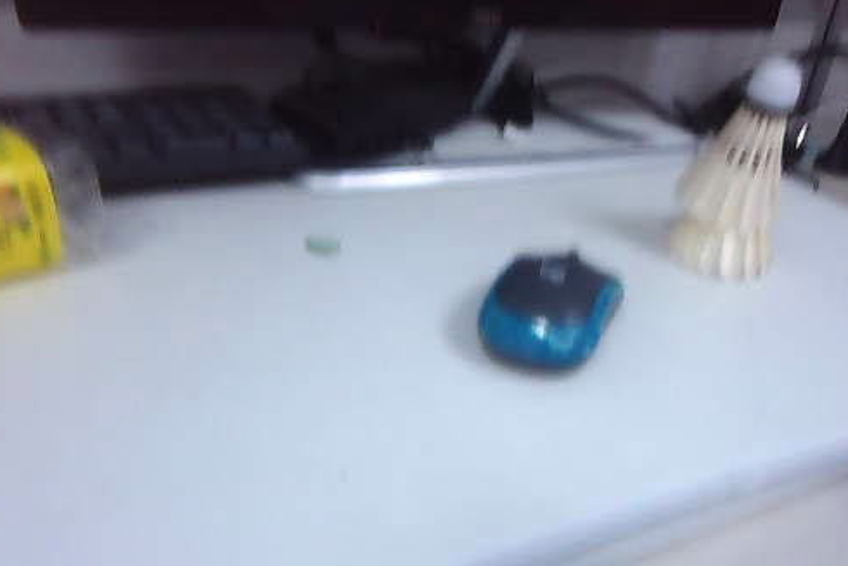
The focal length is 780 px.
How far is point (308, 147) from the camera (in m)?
0.481
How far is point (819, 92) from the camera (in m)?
0.810
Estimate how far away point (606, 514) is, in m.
0.277
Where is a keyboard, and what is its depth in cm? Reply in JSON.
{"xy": [154, 139], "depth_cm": 44.2}
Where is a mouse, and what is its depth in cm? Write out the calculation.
Position in the image: (547, 308)
Edges: (495, 282), (599, 338)
Size in pixels = sqrt((599 - 495)**2 + (338 - 282)**2) = 118 px
Actual size ~ 5.1 cm
Distance from the camera = focal length * actual size / size in pixels = 780 * 5.1 / 118 = 33.7 cm
